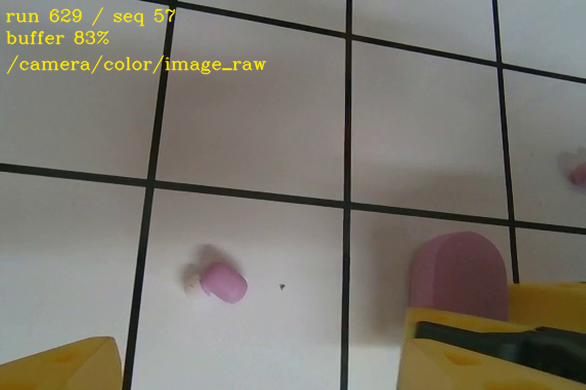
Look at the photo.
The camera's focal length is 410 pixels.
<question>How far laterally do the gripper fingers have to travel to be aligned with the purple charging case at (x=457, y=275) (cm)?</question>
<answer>9.4 cm to the right</answer>
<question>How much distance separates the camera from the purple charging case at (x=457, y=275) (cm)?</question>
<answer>19.1 cm</answer>
